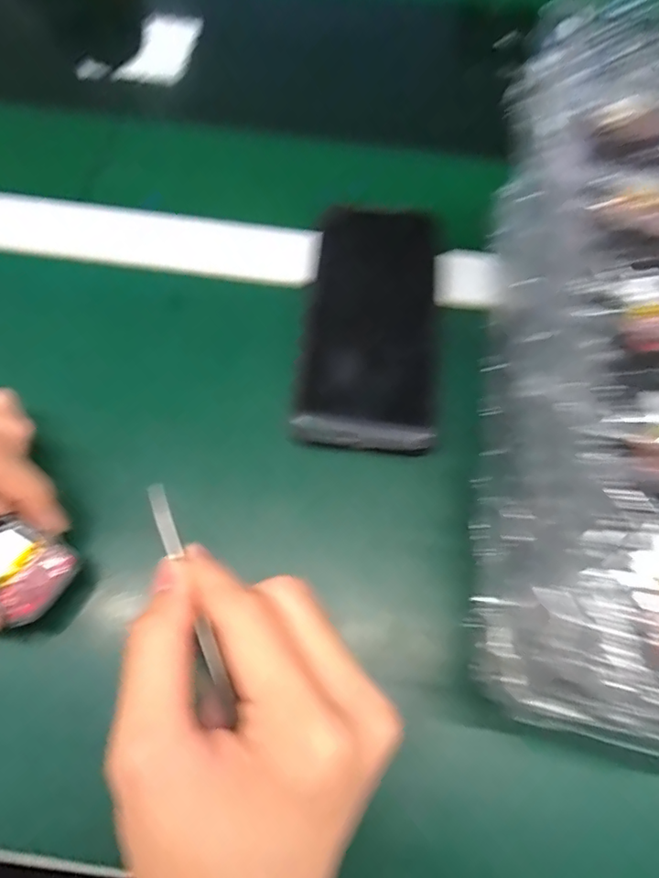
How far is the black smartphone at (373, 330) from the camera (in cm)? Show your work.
Edges: (376, 209), (362, 450)
Real size across the line of sight: about 13.9 cm
Size in pixels = sqrt((376 - 362)^2 + (450 - 209)^2) = 241 px
Focal length: about 540 px
Distance from the camera = focal length * real size / size in pixels = 540 * 13.9 / 241 = 31.1 cm
